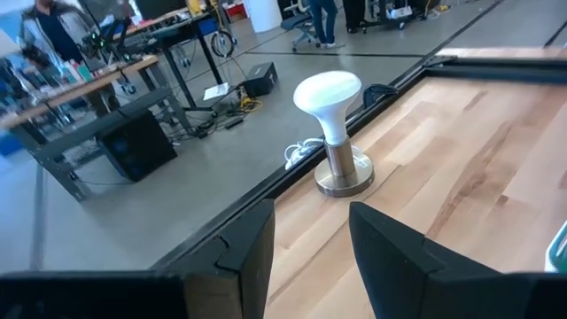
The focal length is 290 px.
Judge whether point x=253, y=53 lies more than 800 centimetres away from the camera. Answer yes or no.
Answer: No
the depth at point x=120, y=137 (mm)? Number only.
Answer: 2344
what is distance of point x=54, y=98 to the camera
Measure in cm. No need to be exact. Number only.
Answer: 217
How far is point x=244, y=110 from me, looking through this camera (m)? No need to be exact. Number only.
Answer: 3.11
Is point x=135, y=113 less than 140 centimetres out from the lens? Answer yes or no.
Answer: No
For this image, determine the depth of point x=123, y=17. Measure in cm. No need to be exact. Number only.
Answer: 264
